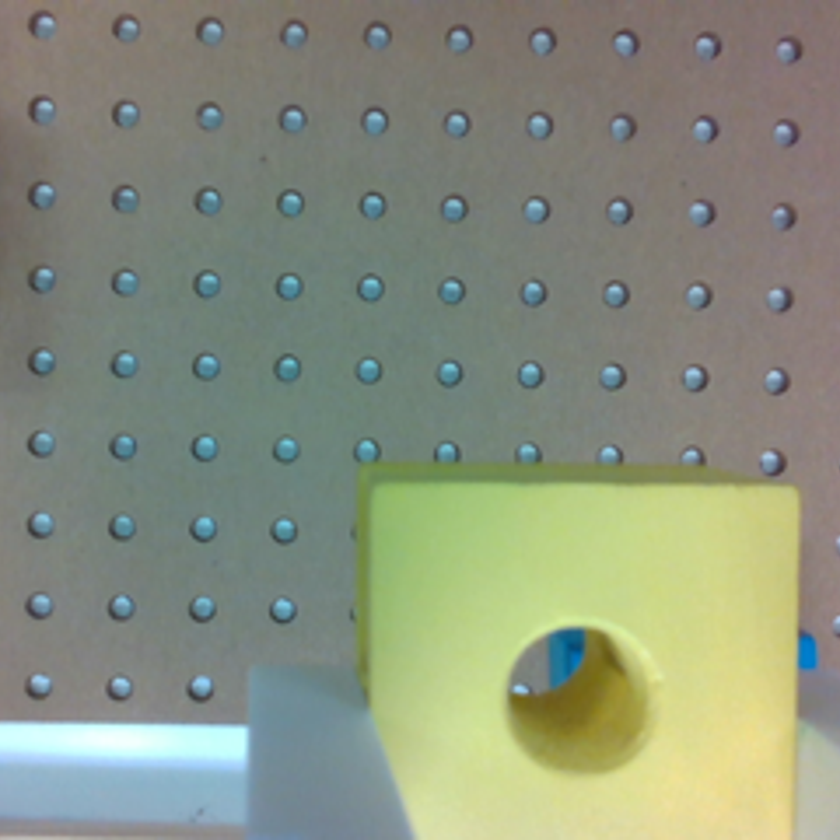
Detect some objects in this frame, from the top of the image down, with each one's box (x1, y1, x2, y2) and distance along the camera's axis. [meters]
blue block: [798, 630, 819, 672], 0.331 m
blue block: [550, 630, 584, 690], 0.321 m

